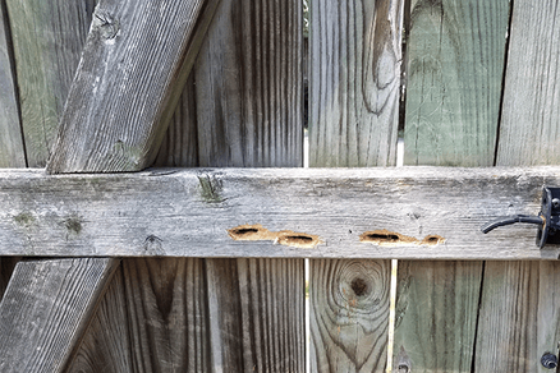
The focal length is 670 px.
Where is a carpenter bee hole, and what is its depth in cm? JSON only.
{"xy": [297, 240], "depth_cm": 69.1}
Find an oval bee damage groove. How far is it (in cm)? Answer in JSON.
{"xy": [274, 236], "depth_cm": 68.8}
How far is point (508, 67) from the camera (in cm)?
67.6
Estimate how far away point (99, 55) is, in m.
0.658
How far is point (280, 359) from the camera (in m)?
0.784
